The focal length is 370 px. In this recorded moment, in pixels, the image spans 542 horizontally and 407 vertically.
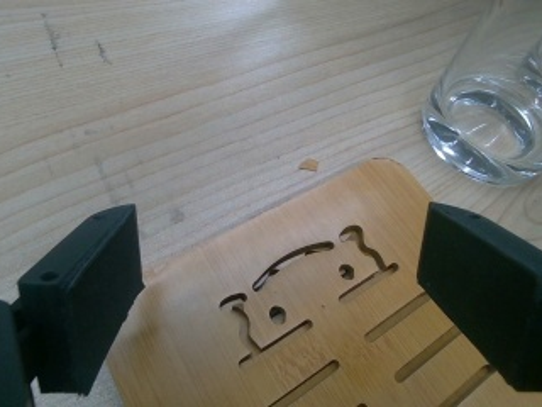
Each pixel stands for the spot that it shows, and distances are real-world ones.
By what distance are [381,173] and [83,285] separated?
13.4cm

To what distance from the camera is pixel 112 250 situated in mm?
77

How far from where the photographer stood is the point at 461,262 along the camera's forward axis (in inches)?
3.41

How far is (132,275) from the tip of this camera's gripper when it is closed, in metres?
0.044

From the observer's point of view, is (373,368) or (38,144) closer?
(373,368)

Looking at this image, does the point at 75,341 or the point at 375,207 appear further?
the point at 375,207

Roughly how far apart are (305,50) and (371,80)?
0.133 ft

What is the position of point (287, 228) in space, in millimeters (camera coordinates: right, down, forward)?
(6, 10, 146)

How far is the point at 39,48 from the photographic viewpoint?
0.175 metres

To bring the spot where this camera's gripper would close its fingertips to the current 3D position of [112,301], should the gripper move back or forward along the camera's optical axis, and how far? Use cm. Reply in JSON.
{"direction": "back", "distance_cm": 3.6}

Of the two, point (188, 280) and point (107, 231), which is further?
point (188, 280)

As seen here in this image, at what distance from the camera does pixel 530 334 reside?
68 mm

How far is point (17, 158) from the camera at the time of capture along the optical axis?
0.476ft

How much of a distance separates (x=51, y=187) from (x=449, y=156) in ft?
0.598

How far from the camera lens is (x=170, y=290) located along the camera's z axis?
0.417 ft

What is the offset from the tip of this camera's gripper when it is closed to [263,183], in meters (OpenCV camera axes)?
(-0.004, -0.016, 0.048)

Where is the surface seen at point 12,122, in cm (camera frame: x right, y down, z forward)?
(-11.4, -3.5, 15.2)

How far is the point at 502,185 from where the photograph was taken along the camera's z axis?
0.611 feet

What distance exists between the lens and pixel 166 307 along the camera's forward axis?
0.124 m

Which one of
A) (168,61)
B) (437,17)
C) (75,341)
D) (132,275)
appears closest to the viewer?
(75,341)

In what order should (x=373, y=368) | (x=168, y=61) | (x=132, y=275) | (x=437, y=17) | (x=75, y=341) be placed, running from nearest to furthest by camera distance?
1. (x=75, y=341)
2. (x=132, y=275)
3. (x=373, y=368)
4. (x=168, y=61)
5. (x=437, y=17)

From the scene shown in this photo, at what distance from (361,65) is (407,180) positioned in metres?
0.082

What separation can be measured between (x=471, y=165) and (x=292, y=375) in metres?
0.133

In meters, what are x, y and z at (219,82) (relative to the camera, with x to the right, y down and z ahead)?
(-0.027, -0.062, 0.185)

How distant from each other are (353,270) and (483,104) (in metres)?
0.123

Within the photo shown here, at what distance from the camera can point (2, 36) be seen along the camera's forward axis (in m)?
0.174

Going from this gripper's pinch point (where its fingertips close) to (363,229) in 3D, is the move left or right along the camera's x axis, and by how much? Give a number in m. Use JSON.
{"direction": "right", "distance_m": 0.036}
